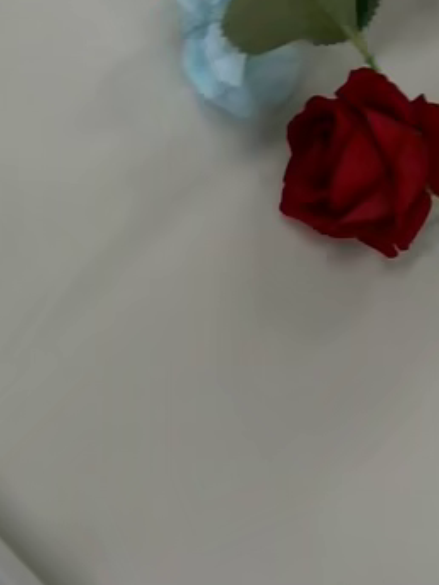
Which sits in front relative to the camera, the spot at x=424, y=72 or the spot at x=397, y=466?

spot at x=397, y=466

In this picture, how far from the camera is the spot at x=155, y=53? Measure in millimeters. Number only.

363

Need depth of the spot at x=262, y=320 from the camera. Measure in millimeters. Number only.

347

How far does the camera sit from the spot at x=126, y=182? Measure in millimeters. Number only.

343

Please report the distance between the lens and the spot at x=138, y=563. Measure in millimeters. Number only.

307

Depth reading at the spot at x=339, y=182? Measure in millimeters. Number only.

309

